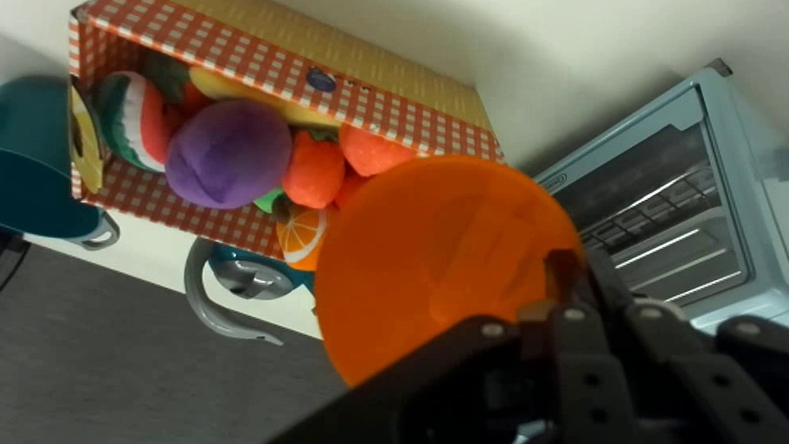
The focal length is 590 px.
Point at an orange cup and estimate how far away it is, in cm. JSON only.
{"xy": [445, 233], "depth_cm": 18.7}
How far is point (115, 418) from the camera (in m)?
0.978
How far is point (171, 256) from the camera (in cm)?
65.7
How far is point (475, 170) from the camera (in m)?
0.185
